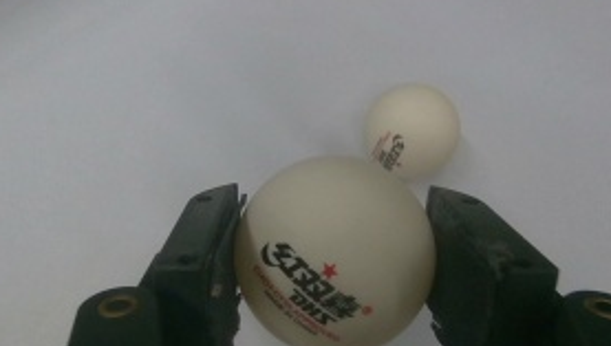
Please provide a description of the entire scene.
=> Two off-white balls with printed red and black markings are visible against a plain, pale surface. One of them is positioned between the dark jaws of a gripper, while the other lies beyond it.
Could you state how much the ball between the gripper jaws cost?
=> The price of the ball cannot be determined from the photo.
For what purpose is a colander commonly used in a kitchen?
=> A colander is commonly used to drain water from foods such as pasta or washed vegetables.
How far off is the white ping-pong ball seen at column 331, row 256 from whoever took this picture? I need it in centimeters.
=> It's about 7.2 cm away.
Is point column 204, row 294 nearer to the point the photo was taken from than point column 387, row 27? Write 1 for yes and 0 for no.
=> 1
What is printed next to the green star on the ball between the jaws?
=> The star on that ball is red rather than green, and black characters are printed beside it.
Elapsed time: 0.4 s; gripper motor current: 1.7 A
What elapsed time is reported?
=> The reported elapsed time is 0.4 s.
